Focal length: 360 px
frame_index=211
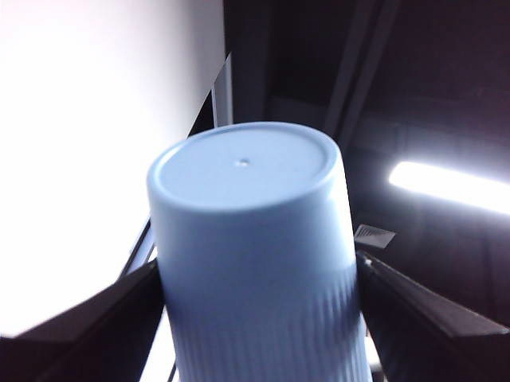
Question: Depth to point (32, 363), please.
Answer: The depth is 0.064 m.

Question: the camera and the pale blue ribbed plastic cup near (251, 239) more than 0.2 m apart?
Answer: no

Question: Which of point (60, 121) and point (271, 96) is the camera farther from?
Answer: Probably point (271, 96).

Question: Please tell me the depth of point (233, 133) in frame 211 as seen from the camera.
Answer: Approximately 0.117 m.

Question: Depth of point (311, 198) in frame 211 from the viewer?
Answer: Close to 0.093 m.

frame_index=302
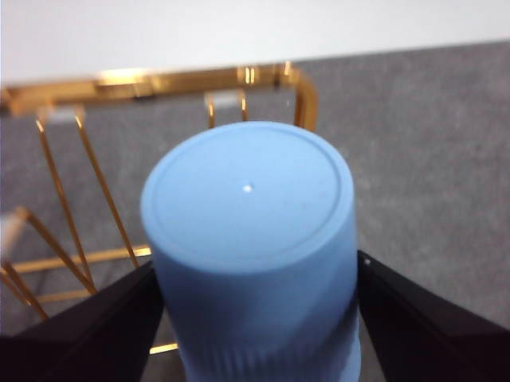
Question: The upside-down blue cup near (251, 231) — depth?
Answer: Somewhere near 0.086 m.

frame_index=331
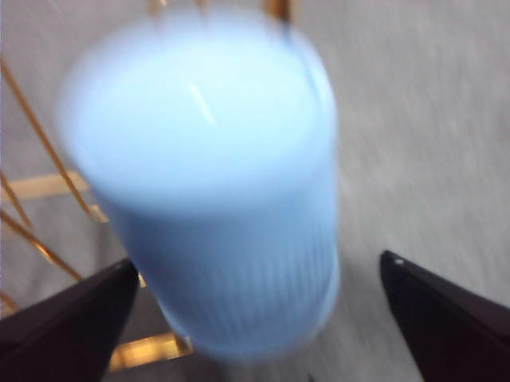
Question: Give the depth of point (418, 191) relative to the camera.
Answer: 0.276 m.

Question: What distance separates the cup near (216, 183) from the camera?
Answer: Somewhere near 0.078 m.

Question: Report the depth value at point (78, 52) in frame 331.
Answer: I'd say 0.377 m.

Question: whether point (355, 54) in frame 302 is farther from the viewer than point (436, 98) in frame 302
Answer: yes

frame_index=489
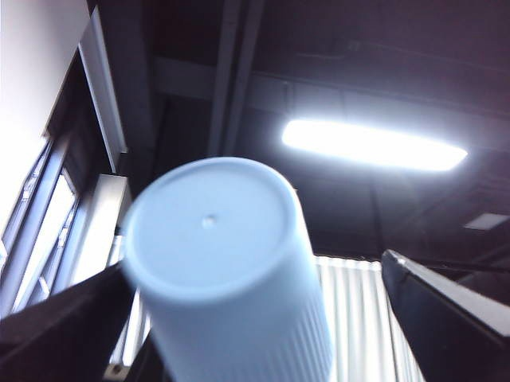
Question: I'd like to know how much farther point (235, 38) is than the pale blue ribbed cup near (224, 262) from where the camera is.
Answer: About 2.120 m further away.

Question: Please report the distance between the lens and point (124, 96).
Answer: Roughly 2.574 m.

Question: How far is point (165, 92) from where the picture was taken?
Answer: I'd estimate 2.723 m.

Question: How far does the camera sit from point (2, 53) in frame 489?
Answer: Maybe 1.191 m.

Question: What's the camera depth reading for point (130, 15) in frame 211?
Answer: Looks like 1.106 m.

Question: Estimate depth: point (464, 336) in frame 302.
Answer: Somewhere near 0.075 m.

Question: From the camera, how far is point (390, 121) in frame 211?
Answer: Looks like 2.547 m.

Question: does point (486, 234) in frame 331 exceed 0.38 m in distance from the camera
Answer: no

